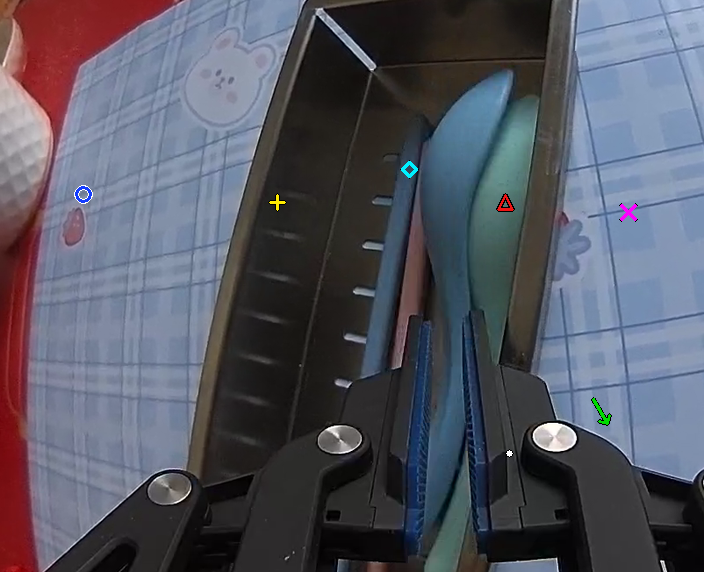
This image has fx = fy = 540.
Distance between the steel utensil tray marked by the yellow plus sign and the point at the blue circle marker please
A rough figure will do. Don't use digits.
Eight inches
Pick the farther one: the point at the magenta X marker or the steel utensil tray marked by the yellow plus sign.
The steel utensil tray marked by the yellow plus sign
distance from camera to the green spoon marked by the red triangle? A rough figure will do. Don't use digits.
Five inches
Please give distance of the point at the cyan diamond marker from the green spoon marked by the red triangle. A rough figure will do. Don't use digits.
Two inches
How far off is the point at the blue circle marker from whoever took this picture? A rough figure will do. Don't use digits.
Twelve inches
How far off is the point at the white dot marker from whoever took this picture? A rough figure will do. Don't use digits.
Three inches
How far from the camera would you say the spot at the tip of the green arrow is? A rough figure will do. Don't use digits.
Five inches
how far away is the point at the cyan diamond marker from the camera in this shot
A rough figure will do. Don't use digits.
Seven inches
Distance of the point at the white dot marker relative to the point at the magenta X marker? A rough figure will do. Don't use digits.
Four inches
